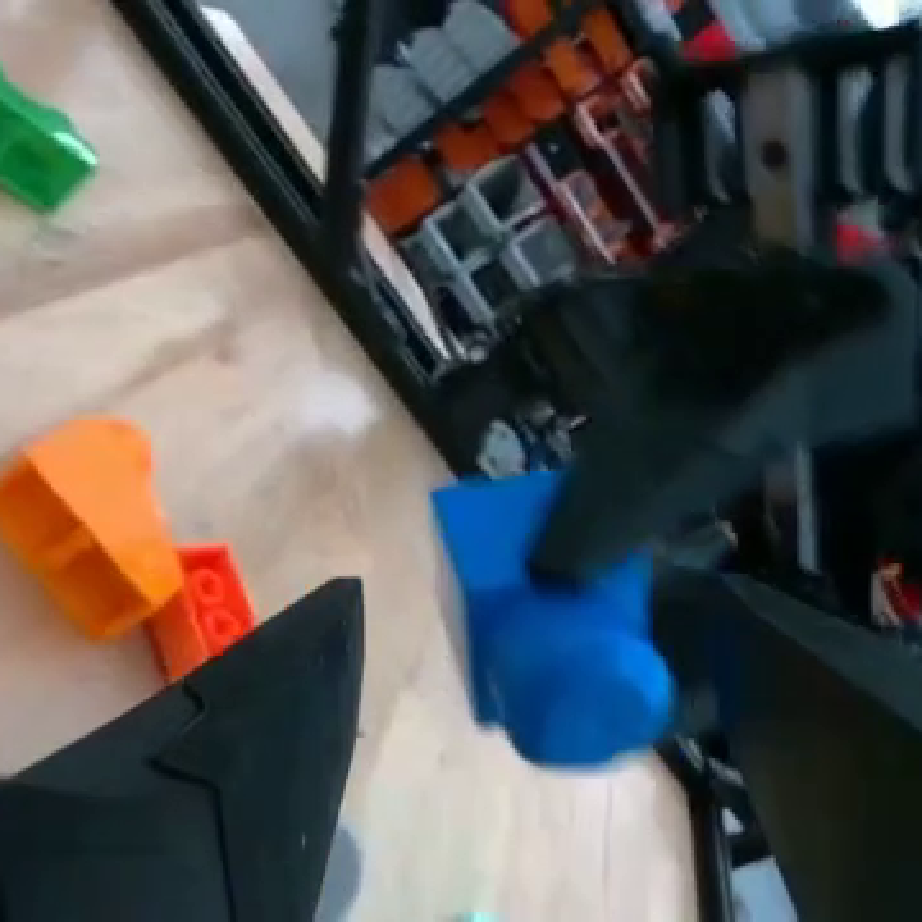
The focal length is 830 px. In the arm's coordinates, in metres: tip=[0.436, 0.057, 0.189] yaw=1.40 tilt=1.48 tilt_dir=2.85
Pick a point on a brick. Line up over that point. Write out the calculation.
Brick: pixel (544, 628)
Where the gripper would land: left of the image
Gap right in the image ~ 0.013 m
Gap up in the image ~ 0.012 m
Image right, in the arm's axes = (cos(yaw), sin(yaw)) = (cos(1.40), sin(1.40)) = (0.170, 0.985)
Image up, in the arm's axes = (-sin(yaw), cos(yaw)) = (-0.985, 0.170)
Move = gap right * image right + gap up * image up = 0.013 * (0.170, 0.985) + 0.012 * (-0.985, 0.170) = (-0.010, 0.015) m
Goal = tip + move = (0.436, 0.057) + (-0.010, 0.015) = (0.426, 0.072) m
Distance to move = sqrt((-0.010)**2 + 0.015**2) = 0.018 m
Lined up before moving (within 0.02 m)? 0.018 < 0.02, so yes
